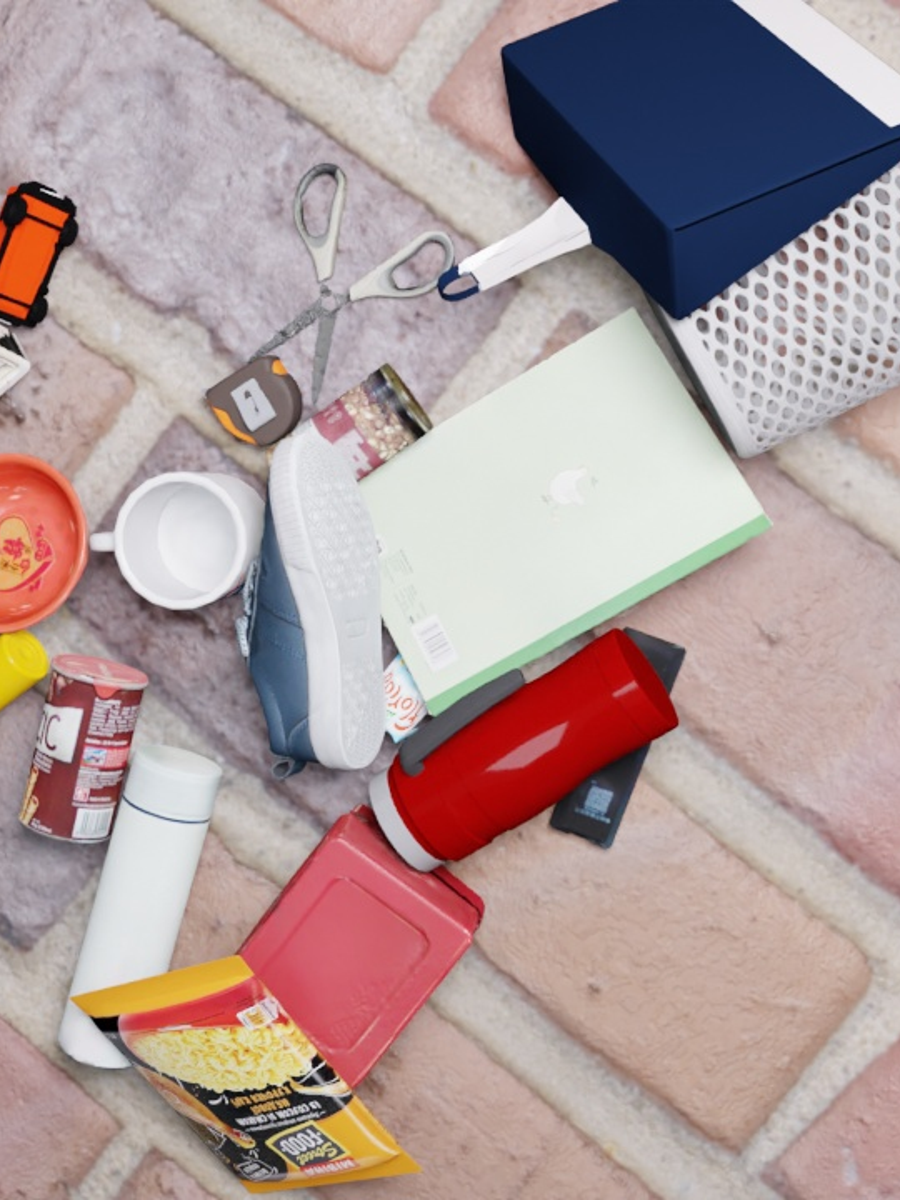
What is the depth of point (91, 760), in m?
1.066
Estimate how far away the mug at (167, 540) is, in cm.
106.4
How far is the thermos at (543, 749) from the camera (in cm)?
101.5
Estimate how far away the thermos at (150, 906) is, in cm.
110.6
